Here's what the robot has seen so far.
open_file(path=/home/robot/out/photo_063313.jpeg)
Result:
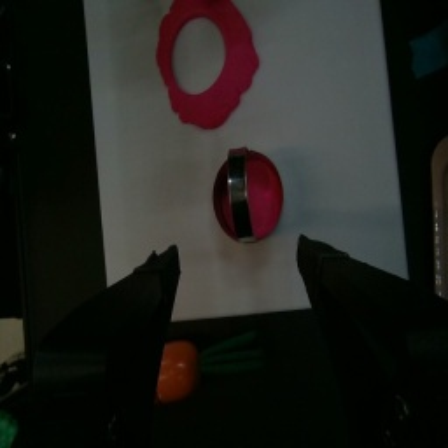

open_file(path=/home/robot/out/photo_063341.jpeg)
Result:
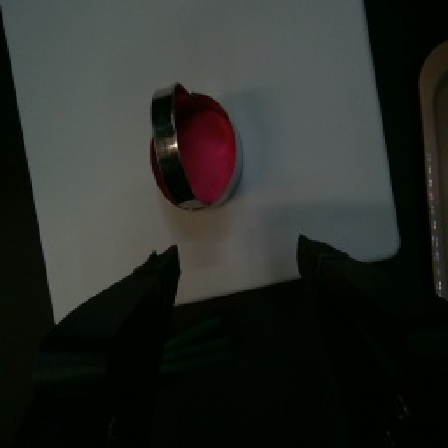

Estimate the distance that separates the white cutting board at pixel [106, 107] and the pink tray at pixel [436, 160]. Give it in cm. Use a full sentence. A straight line from the white cutting board at pixel [106, 107] to the pink tray at pixel [436, 160] would be 23.3 centimetres long.
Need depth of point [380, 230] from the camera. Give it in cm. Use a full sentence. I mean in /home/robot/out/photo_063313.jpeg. The camera sees point [380, 230] at a depth of 22.0 centimetres.
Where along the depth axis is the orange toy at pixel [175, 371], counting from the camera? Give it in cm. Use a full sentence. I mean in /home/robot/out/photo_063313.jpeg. The distance between the camera and the orange toy at pixel [175, 371] comes out to 23.0 centimetres.
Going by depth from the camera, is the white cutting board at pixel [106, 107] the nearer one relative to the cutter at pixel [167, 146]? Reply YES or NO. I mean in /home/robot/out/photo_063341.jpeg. NO.
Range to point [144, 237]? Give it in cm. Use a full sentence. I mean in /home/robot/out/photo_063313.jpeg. The z-distance from the camera to point [144, 237] is 27.1 centimetres.
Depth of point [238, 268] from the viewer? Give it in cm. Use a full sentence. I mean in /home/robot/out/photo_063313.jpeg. Looking through the camera, point [238, 268] is about 24.8 centimetres away.
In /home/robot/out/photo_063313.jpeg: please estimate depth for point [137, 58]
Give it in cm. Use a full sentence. Point [137, 58] is at a depth of 27.5 centimetres.
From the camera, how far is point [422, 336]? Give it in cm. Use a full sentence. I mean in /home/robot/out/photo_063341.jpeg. From where the picture was taken, point [422, 336] is about 7.0 centimetres away.
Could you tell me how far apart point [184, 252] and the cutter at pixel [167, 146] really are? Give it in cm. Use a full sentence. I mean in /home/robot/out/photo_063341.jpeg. The estimated distance from the cutter at pixel [167, 146] to point [184, 252] is 8.6 centimetres.
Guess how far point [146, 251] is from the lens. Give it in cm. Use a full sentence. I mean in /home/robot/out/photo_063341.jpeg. The z-distance from the camera to point [146, 251] is 21.4 centimetres.
